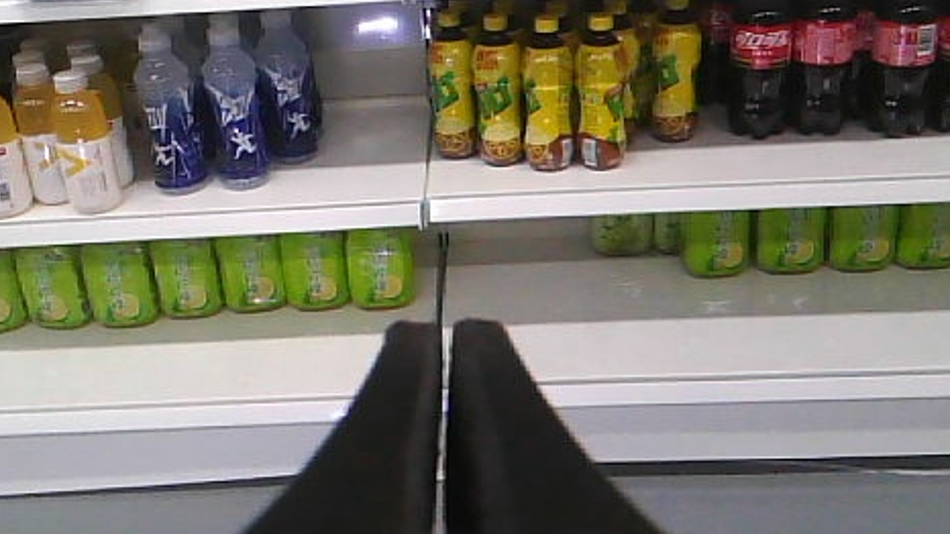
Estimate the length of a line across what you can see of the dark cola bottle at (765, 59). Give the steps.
Physical size ≈ 7.5 cm
Endpoints: (730, 58), (789, 60)
Size in pixels = √((789 − 730)² + (60 − 58)²) = 59 px
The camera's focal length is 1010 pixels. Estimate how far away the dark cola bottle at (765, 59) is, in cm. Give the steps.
Distance from the camera = focal length × physical size / size in pixels = 1010 × 7.5 / 59 = 128.4 cm
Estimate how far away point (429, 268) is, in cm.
160.7
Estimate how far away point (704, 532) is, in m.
1.27
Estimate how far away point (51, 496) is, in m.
1.43
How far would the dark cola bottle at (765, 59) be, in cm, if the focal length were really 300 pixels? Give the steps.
Distance from the camera = focal length × physical size / size in pixels = 300 × 7.5 / 59 = 38.1 cm
